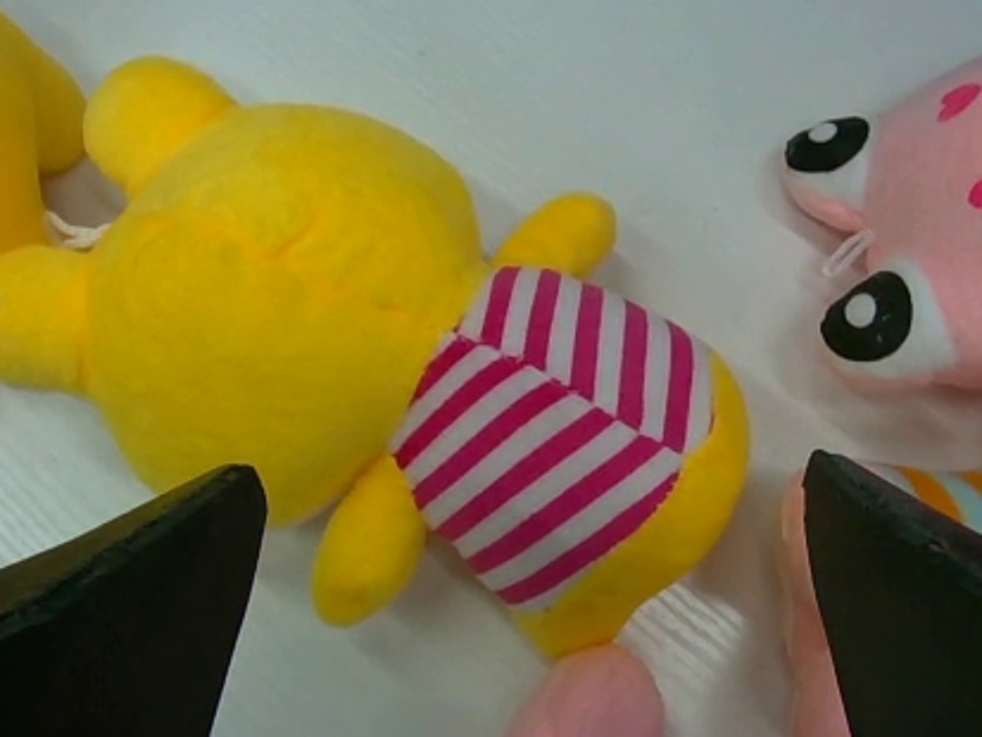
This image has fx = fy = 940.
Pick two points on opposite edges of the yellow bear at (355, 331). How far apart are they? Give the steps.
Actual size: about 19.7 cm
Edge pixels: (86, 136), (685, 570)
Apparent size = sqrt((685 - 86)^2 + (570 - 136)^2) = 740 px
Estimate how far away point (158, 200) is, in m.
0.232
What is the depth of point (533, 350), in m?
0.229
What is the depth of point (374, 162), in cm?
24.2
